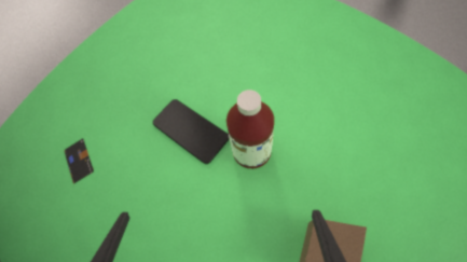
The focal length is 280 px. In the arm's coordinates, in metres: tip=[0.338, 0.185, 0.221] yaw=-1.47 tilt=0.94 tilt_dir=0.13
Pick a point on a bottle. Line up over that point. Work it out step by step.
Bottle: pixel (250, 129)
Spot straight below the gripper: (243, 246)
Gap right in the image ≈ 0.020 m
Gap up in the image ≈ 0.141 m
Image right, in the arm's axes = (cos(yaw), sin(yaw)) = (cos(-1.47), sin(-1.47)) = (0.101, -0.995)
Image up, in the arm's axes = (-sin(yaw), cos(yaw)) = (0.995, 0.101)
Move = gap right * image right + gap up * image up = 0.020 * (0.101, -0.995) + 0.141 * (0.995, 0.101) = (0.142, -0.006) m
Target = tip + move = (0.338, 0.185) + (0.142, -0.006) = (0.480, 0.179) m
Length of the move = sqrt(0.142^2 + (-0.006)^2) = 0.142 m
Already lined up (within 0.02 m)? 0.142 >= 0.02, so no
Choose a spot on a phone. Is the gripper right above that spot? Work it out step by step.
Phone: pixel (191, 131)
Spot straight below the gripper: (243, 246)
Gap right in the image ≈ -0.089 m
Gap up in the image ≈ 0.205 m
Image right, in the arm's axes = (cos(yaw), sin(yaw)) = (cos(-1.47), sin(-1.47)) = (0.101, -0.995)
Image up, in the arm's axes = (-sin(yaw), cos(yaw)) = (0.995, 0.101)
Move = gap right * image right + gap up * image up = -0.089 * (0.101, -0.995) + 0.205 * (0.995, 0.101) = (0.195, 0.109) m
Target = tip + move = (0.338, 0.185) + (0.195, 0.109) = (0.533, 0.294) m
Length of the move = sqrt(0.195^2 + 0.109^2) = 0.223 m
Lined up (within 0.02 m)? 0.223 >= 0.02, so no
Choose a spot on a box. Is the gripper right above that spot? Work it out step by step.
Box: pixel (345, 240)
Spot straight below the gripper: (243, 246)
Gap right in the image ≈ 0.147 m
Gap up in the image ≈ -0.006 m (measured in the arm's xy plane; from this camera angle, the point appears above the landing spot)
Image right, in the arm's axes = (cos(yaw), sin(yaw)) = (cos(-1.47), sin(-1.47)) = (0.101, -0.995)
Image up, in the arm's axes = (-sin(yaw), cos(yaw)) = (0.995, 0.101)
Move = gap right * image right + gap up * image up = 0.147 * (0.101, -0.995) + (-0.006) * (0.995, 0.101) = (0.009, -0.147) m
Target = tip + move = (0.338, 0.185) + (0.009, -0.147) = (0.347, 0.038) m
Length of the move = sqrt(0.009^2 + (-0.147)^2) = 0.147 m
Lined up (within 0.02 m)? 0.147 >= 0.02, so no
